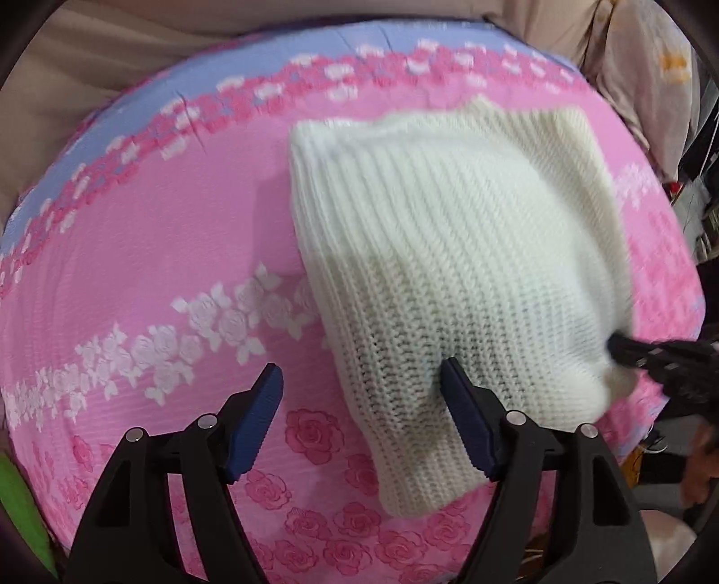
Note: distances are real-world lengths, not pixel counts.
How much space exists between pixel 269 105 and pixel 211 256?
184 millimetres

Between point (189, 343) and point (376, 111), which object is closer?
point (189, 343)

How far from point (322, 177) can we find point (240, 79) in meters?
0.29

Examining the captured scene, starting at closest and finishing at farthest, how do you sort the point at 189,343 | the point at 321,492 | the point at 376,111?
the point at 321,492 → the point at 189,343 → the point at 376,111

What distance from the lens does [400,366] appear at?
0.11 m

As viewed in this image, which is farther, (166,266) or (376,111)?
(376,111)

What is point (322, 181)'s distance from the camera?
0.449 feet

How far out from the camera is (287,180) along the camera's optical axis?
0.20 metres

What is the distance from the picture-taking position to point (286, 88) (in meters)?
0.25

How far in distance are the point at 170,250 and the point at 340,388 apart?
0.563 ft

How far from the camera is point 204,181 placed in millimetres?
205

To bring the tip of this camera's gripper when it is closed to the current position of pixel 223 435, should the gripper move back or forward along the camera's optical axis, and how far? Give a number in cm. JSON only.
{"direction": "back", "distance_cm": 6.4}

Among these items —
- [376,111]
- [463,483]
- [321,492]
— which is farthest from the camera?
[376,111]

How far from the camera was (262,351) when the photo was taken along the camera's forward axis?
167 millimetres

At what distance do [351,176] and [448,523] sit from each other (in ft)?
0.74

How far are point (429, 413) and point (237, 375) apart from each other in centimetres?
12.1

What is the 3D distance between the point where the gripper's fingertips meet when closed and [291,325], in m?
0.06

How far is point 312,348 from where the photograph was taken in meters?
0.17

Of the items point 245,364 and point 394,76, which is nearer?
point 245,364

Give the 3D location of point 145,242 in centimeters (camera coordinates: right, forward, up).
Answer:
(-19.0, 18.8, 4.6)

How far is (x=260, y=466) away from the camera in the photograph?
14.4 cm

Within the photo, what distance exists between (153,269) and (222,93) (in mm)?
246

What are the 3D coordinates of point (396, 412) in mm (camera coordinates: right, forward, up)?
(16, 114, -53)

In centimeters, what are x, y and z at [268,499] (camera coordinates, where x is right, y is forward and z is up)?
(-5.9, 13.6, -13.4)

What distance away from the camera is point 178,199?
0.657 ft

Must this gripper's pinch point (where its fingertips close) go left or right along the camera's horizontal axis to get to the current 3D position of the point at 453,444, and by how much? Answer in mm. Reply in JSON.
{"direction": "right", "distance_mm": 44}

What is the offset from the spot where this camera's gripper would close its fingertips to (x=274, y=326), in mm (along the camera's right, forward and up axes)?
(-54, 42, 14)
